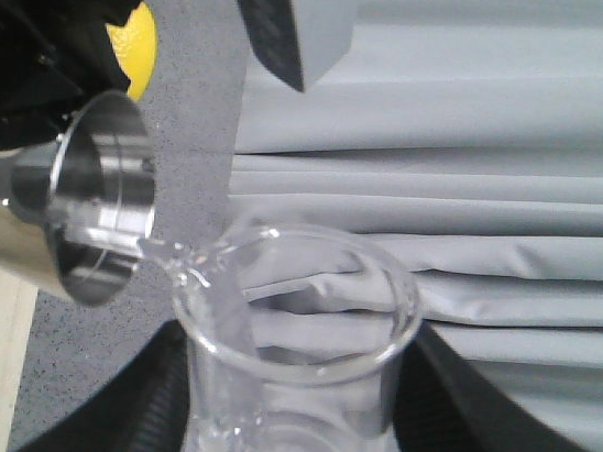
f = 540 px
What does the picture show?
A shiny metal cup tilted beside a clear, rounded transparent object, on a grey surface with draped grey cloth on the right and a yellow object partly in view at the top left.
i need the depth for the point at pixel 96,208
(Unit: centimetres) No need to be exact. Say it as you would aloud.
Twelve centimetres.
Is it the surface at 217,329 or the surface at 29,411 that's farther from the camera?
The surface at 29,411.
Out of the surface at 227,333 and the surface at 493,280, which one is the farther away?
The surface at 493,280.
Would you say the surface at 459,97 or the surface at 168,418 is farther from the camera?
The surface at 459,97.
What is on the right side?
Folded grey cloth
